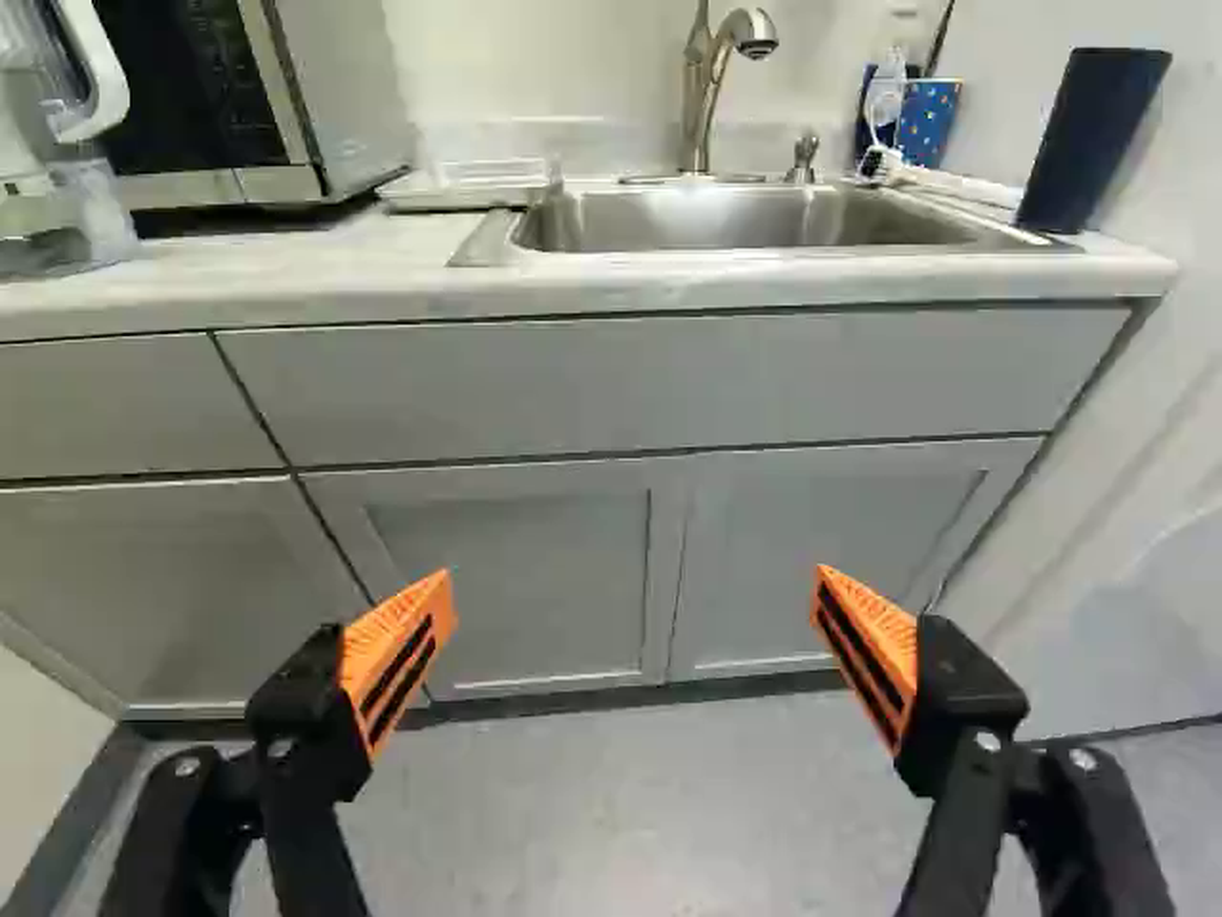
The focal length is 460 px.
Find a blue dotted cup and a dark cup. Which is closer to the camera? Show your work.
Blue dotted cup: pixel (930, 100), depth ≈ 69.0 cm
Dark cup: pixel (1110, 85), depth ≈ 41.6 cm
Compare the depths: 41.6 < 69.0
Closer to the camera: dark cup
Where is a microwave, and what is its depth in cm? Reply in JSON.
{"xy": [264, 100], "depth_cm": 44.7}
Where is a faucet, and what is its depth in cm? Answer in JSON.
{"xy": [749, 29], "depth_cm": 53.7}
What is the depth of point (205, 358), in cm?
41.1
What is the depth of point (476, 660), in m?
0.78
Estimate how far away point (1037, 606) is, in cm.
63.0
